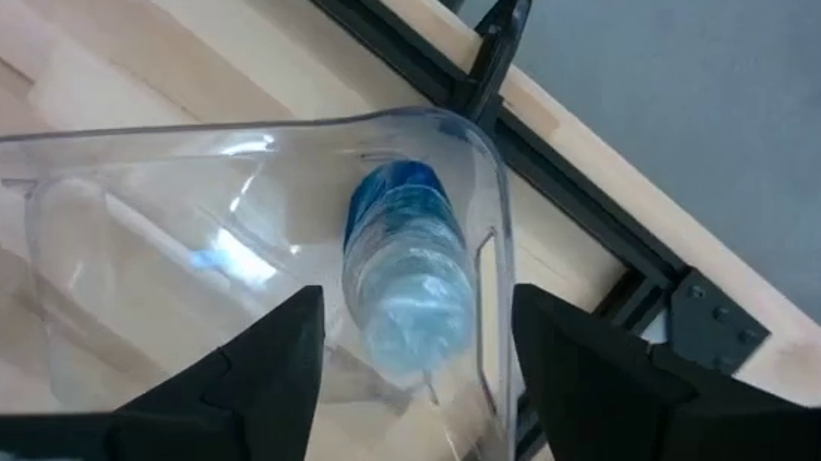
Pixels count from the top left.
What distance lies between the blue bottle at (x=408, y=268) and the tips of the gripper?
1.1 cm.
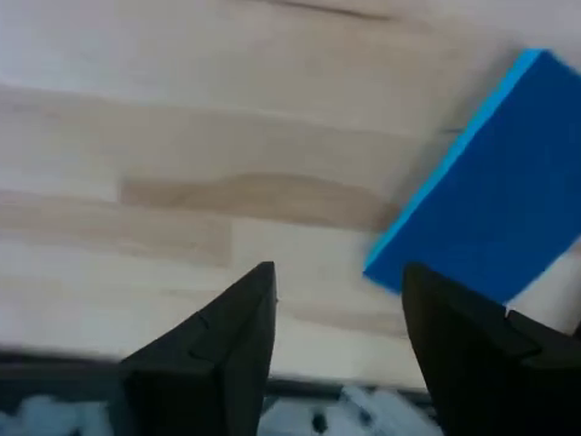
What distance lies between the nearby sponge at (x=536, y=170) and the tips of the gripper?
9.1 cm.
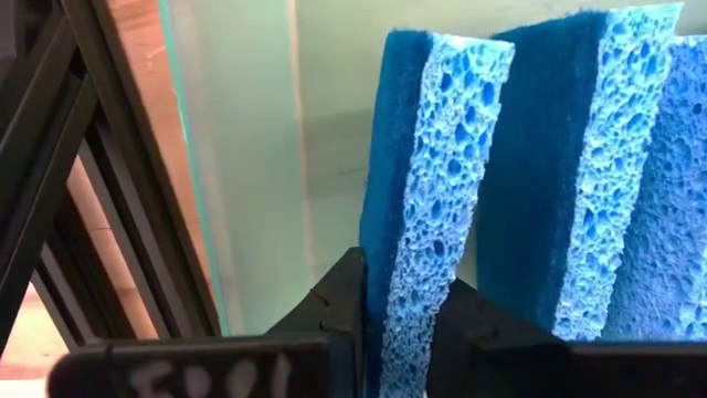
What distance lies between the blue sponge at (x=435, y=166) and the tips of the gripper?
5.2 cm.
